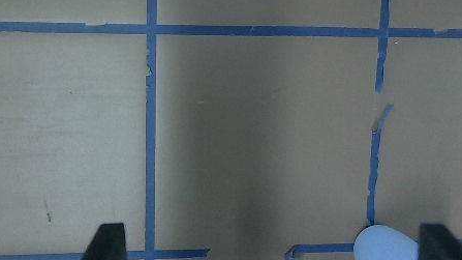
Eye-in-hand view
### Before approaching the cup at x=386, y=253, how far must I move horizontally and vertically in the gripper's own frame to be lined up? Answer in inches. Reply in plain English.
Aligning the claw with the cup at x=386, y=253 in the gripper's frame takes 5.4 in to the right and 6.3 in down.

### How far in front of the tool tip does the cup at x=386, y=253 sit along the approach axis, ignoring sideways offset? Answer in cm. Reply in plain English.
Depth-wise, along the approach, the cup at x=386, y=253 lies in front of the fingers by 29.1 cm.

